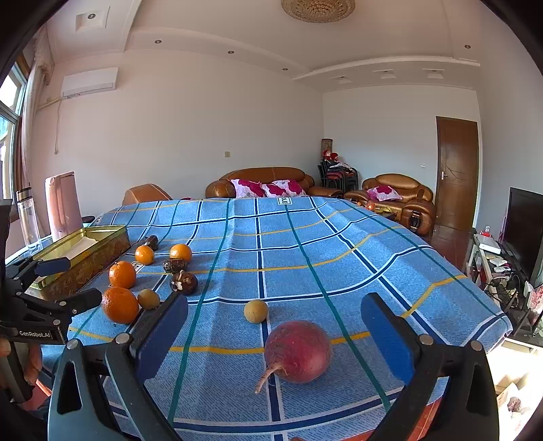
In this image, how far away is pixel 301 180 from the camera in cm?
361.8

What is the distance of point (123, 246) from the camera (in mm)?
380

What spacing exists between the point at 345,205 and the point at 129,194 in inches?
66.54

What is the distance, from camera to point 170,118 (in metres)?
2.221

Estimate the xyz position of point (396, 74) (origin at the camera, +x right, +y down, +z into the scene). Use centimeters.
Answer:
(222.0, -289.2, 243.4)

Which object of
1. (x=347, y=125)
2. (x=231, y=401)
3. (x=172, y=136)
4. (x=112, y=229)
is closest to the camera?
(x=231, y=401)

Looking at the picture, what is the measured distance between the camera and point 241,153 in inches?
123.05

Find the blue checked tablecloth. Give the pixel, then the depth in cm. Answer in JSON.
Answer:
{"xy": [305, 244], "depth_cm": 39.6}

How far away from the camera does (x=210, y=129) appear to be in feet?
8.757

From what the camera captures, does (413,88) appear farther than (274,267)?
Yes

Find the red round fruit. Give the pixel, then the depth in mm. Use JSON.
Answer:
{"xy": [297, 351], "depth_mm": 123}

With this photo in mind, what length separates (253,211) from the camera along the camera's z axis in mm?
539

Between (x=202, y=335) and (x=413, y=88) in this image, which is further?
(x=413, y=88)

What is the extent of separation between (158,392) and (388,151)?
14.508 ft

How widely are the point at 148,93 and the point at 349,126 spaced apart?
12.632 ft

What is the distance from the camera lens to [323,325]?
19.8 centimetres

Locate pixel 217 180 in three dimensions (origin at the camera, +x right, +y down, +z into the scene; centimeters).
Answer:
(-84.0, -78.2, 293.2)

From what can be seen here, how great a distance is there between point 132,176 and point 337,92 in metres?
4.413

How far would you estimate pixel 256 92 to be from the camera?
117.15 inches
